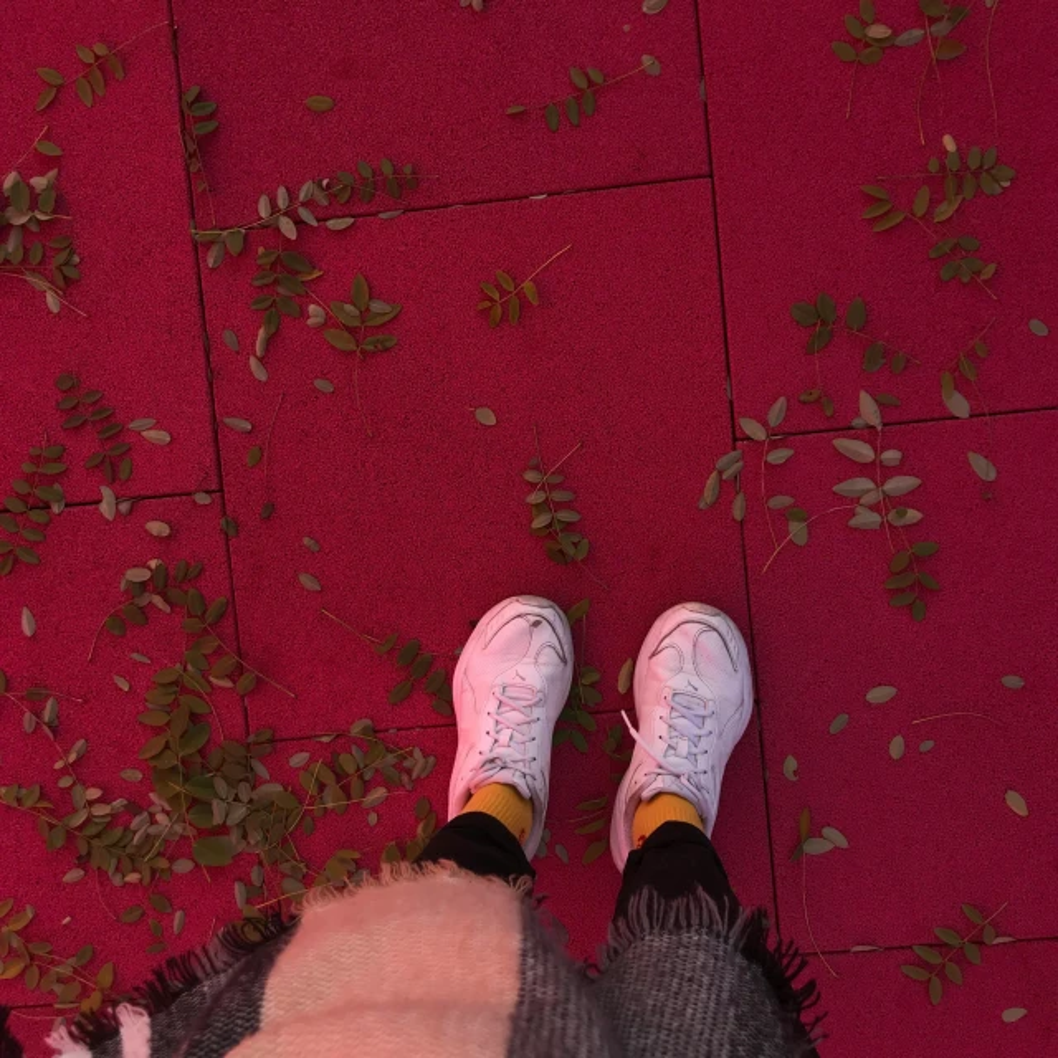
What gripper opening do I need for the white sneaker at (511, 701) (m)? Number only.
0.10
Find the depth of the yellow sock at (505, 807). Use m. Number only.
1.21
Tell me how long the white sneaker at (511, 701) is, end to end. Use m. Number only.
0.24
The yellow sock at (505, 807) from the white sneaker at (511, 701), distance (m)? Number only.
0.10
